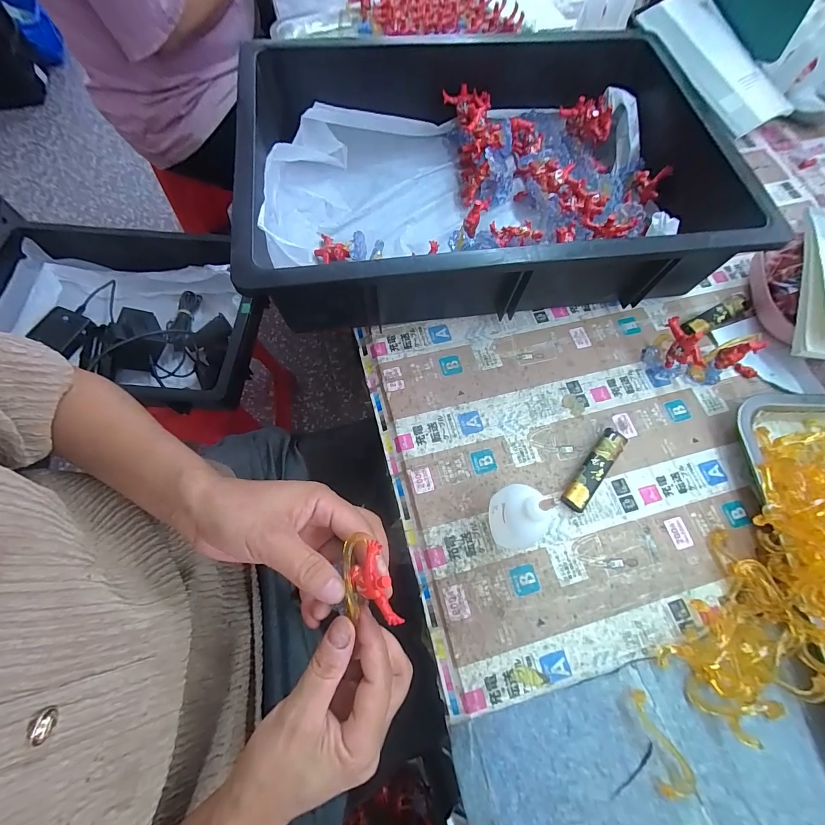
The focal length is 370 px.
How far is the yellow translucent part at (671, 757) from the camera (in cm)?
24.6
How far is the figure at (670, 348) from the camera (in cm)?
34.1
